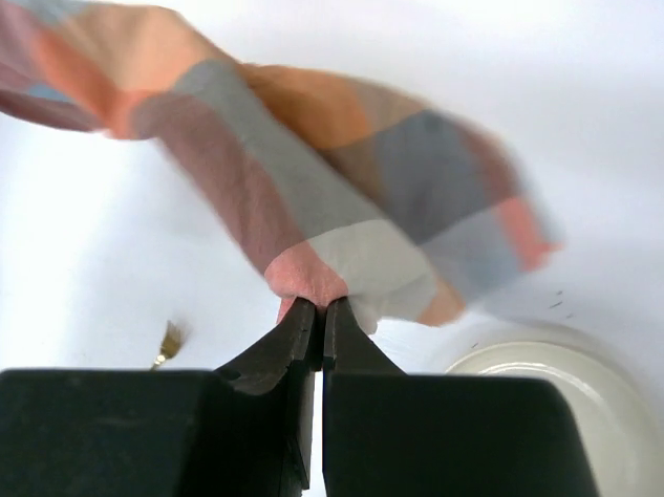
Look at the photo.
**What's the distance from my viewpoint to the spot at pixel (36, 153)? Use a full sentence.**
The distance from the camera to the spot at pixel (36, 153) is 0.566 m.

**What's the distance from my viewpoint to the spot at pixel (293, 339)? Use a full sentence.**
The distance from the camera to the spot at pixel (293, 339) is 0.095 m.

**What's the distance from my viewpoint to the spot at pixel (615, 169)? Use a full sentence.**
The distance from the camera to the spot at pixel (615, 169) is 0.346 m.

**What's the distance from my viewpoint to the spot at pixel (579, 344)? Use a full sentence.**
The distance from the camera to the spot at pixel (579, 344) is 0.351 m.

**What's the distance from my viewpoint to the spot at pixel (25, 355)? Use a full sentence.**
The distance from the camera to the spot at pixel (25, 355) is 0.562 m.

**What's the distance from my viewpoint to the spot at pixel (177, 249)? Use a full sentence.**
The distance from the camera to the spot at pixel (177, 249) is 0.486 m.

